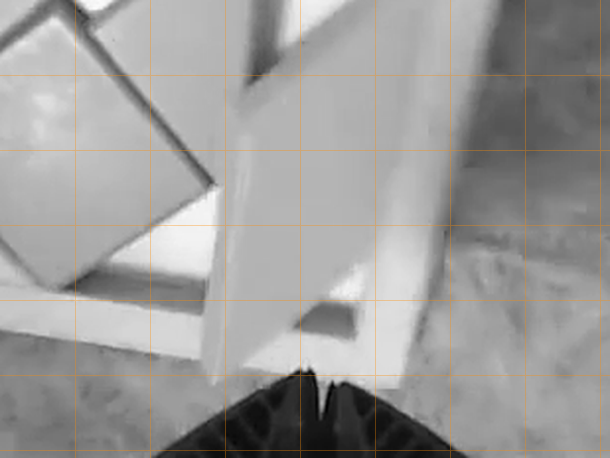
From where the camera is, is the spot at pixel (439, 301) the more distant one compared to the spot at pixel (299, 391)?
Yep

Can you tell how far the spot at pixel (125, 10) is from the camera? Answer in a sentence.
In this image, the depth of the spot at pixel (125, 10) is roughly 13.5 cm.

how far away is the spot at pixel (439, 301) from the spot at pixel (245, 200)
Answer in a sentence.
The straight-line distance between the spot at pixel (245, 200) and the spot at pixel (439, 301) is 4.8 cm.

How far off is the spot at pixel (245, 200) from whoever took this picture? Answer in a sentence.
From the lens, the spot at pixel (245, 200) is about 13.8 cm away.

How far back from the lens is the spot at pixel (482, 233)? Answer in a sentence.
Measured from the camera, the spot at pixel (482, 233) is 15.9 cm away.

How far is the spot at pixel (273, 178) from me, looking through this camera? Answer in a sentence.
In this image, the depth of the spot at pixel (273, 178) is roughly 13.8 cm.

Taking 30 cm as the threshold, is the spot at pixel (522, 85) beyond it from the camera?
Nope

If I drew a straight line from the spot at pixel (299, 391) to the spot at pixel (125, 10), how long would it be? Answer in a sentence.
The distance from the spot at pixel (299, 391) to the spot at pixel (125, 10) is 6.1 cm.

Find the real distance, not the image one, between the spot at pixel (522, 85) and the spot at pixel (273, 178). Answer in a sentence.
The direct distance between the spot at pixel (522, 85) and the spot at pixel (273, 178) works out to 4.4 cm.

